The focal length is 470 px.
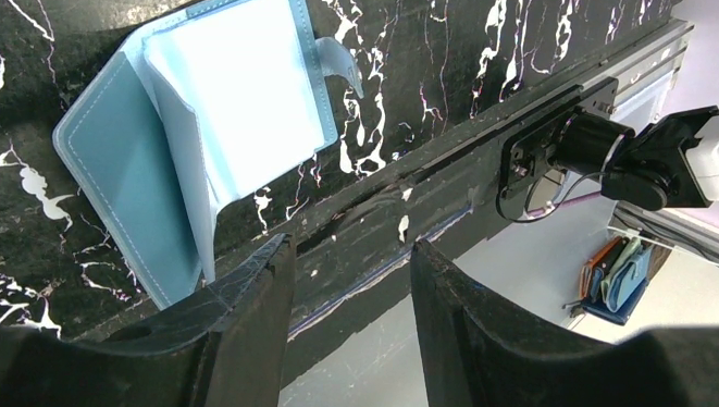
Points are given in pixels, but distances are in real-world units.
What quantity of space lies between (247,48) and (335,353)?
0.28 m

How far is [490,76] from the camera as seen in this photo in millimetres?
375

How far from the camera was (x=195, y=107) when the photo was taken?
0.22 metres

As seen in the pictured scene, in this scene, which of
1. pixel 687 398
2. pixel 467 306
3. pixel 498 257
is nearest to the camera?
pixel 687 398

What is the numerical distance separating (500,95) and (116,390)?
15.58 inches

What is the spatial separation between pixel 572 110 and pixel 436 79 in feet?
0.73

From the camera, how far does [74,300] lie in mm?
234

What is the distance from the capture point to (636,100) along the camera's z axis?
1.982ft

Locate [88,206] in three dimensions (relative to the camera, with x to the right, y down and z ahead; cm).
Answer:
(-12.6, 0.1, 21.7)

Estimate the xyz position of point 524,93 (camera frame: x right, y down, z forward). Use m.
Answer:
(0.150, -0.100, 0.423)

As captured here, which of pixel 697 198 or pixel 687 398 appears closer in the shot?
pixel 687 398

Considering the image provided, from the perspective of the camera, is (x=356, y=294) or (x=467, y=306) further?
(x=356, y=294)

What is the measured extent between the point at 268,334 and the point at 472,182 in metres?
0.36

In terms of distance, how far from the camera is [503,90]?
0.40 meters

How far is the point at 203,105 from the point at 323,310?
20.5 cm

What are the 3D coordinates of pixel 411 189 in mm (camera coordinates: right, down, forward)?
(43, -11, 384)

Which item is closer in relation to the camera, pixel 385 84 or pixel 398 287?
pixel 385 84

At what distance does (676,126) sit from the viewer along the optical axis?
40.9 cm

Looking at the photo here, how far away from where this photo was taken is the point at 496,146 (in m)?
0.44

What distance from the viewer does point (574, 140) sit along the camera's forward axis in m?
0.47

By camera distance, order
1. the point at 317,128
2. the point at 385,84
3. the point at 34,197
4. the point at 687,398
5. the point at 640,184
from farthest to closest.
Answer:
the point at 640,184
the point at 385,84
the point at 317,128
the point at 34,197
the point at 687,398

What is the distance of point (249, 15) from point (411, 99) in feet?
0.47

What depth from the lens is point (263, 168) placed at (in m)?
0.26
